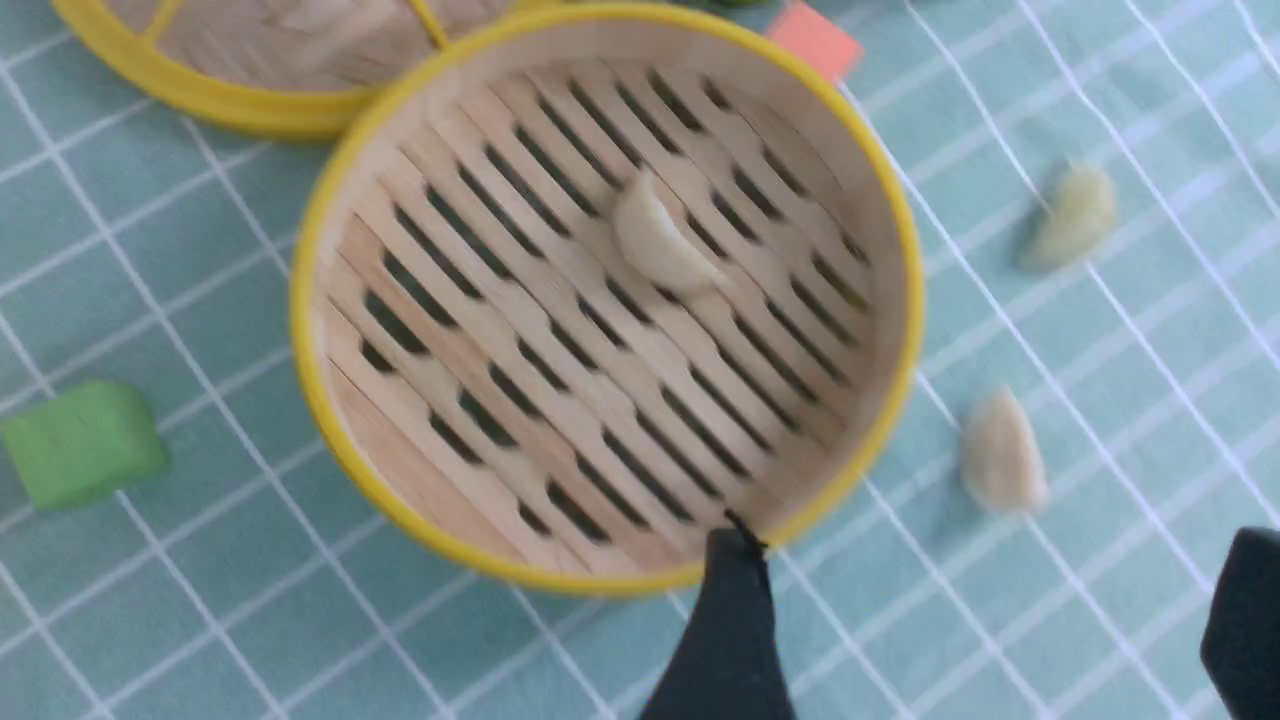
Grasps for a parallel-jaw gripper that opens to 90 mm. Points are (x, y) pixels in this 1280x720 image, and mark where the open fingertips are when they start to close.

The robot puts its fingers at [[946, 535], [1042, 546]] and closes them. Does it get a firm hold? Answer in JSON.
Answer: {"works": false, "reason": "misses"}

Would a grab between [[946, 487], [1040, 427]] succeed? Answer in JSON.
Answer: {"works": true}

